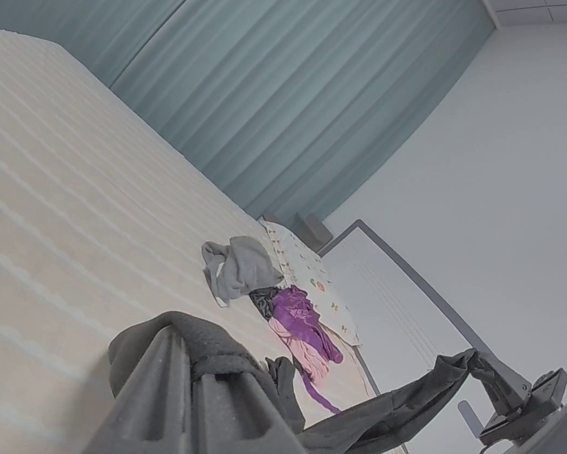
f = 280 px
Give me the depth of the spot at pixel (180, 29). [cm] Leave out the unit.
128.3

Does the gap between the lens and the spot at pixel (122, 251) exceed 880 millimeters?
No.

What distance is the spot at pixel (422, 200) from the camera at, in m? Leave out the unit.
1.624

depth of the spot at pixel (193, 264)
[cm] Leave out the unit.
65.0

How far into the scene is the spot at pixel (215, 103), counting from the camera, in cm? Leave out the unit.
154.6

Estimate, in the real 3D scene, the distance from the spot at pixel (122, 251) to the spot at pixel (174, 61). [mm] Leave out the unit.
1393

